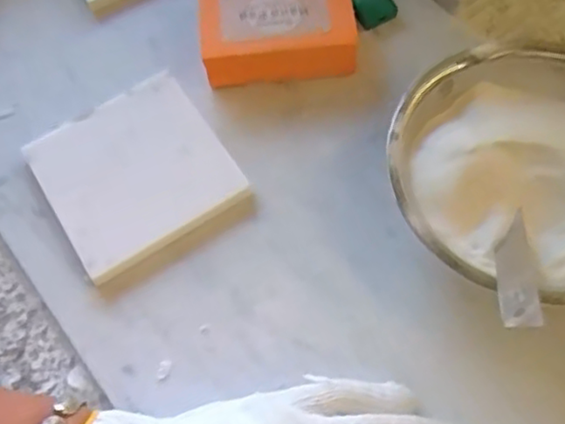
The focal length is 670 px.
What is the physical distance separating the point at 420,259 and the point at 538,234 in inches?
2.45

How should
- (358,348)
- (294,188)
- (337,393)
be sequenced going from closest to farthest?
(337,393), (358,348), (294,188)

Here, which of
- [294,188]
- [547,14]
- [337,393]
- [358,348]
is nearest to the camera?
[337,393]

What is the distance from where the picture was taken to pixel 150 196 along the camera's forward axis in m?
0.387

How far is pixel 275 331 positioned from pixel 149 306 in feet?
0.235

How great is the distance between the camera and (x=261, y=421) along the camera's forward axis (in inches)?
11.66

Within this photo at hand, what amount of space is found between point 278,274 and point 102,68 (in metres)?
0.187

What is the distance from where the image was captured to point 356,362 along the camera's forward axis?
0.342 metres

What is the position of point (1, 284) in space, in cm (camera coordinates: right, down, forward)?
(-16.2, 4.2, 38.7)

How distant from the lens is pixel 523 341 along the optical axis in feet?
1.135

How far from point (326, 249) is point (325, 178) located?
0.144 ft

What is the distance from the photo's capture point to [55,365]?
1.188ft

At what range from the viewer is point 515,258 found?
33.1 cm

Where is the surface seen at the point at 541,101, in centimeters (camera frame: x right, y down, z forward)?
(14.1, -6.0, 36.3)

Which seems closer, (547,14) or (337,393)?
(337,393)

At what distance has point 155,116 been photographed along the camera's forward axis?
407mm

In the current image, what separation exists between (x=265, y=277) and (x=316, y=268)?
0.092 feet

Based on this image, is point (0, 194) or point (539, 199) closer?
point (539, 199)

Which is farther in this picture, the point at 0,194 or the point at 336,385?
the point at 0,194

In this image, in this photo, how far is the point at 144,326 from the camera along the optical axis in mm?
359

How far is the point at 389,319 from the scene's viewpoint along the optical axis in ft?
1.158

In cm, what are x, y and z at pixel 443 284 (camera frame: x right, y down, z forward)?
(8.6, 3.9, 36.0)

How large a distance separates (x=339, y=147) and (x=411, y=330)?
0.115 meters
